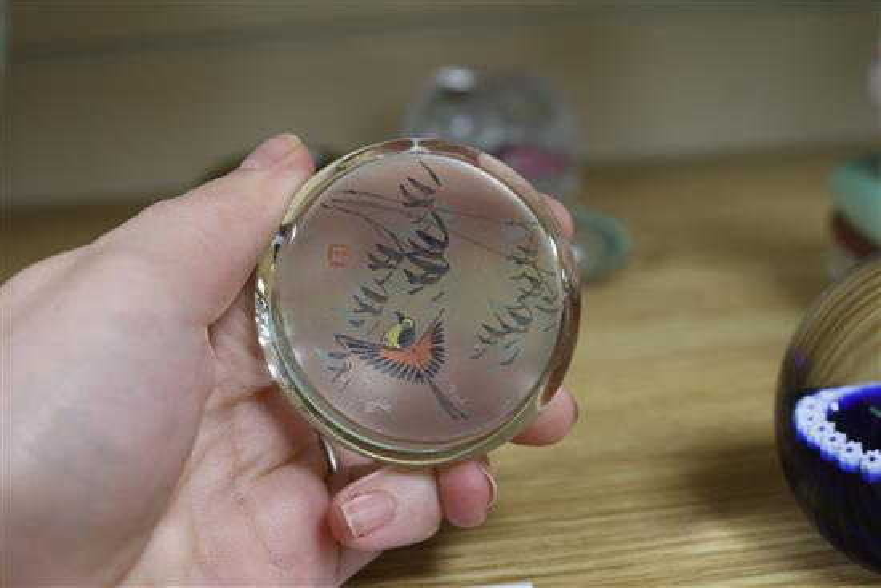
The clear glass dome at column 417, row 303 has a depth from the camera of 15 in.
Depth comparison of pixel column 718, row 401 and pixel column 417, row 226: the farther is pixel column 718, row 401.
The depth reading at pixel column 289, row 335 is 15 in.
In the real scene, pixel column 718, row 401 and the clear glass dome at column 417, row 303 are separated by 5 in, point to point.
